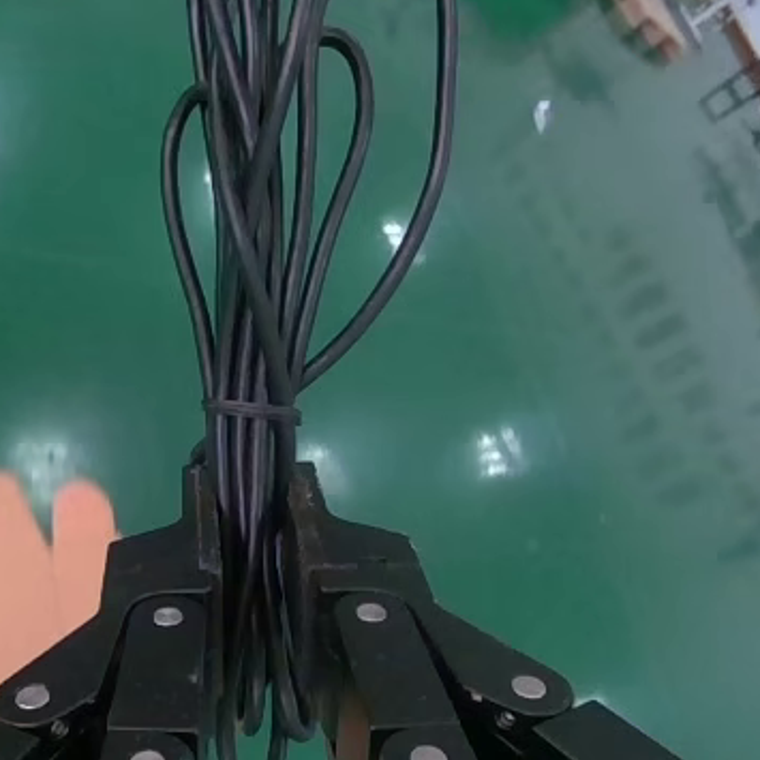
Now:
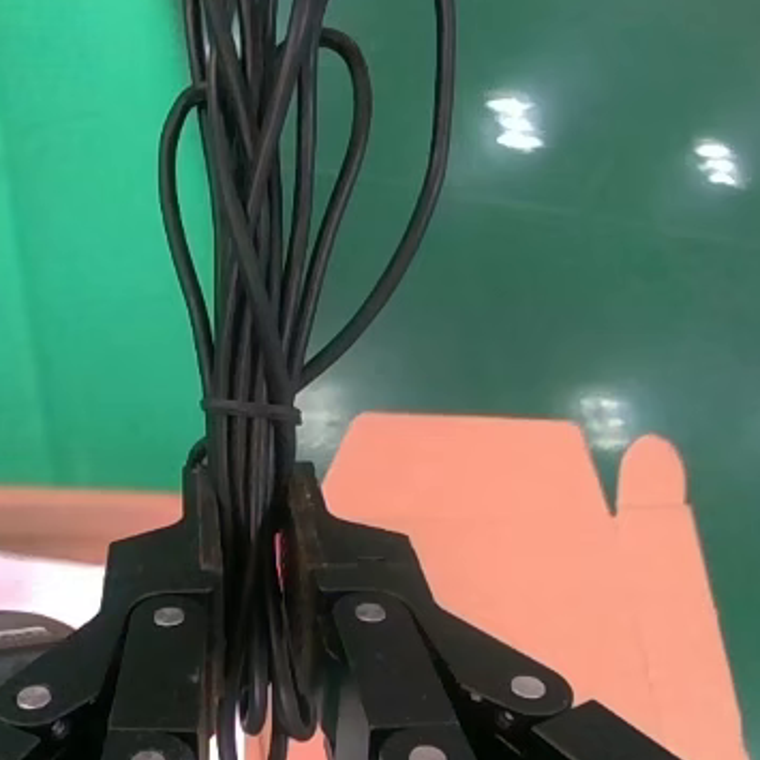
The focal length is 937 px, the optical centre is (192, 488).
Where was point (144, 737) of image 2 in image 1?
on the gripper
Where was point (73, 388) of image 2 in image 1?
out of view
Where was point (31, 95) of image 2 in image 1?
out of view
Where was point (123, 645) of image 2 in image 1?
on the gripper
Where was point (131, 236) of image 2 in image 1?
out of view
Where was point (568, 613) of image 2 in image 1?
out of view
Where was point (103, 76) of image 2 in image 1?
out of view
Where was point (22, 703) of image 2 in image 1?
on the gripper
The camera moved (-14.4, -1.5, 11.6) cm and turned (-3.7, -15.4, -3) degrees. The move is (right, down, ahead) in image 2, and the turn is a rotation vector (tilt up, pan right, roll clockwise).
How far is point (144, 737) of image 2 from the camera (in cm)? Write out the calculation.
In image 1: it moves with the camera, so can't triangulate
Depth by eye ≈ 9.3 cm
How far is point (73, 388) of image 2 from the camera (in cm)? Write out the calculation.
In image 1: out of view, so can't triangulate
Depth by eye ≈ 45.1 cm
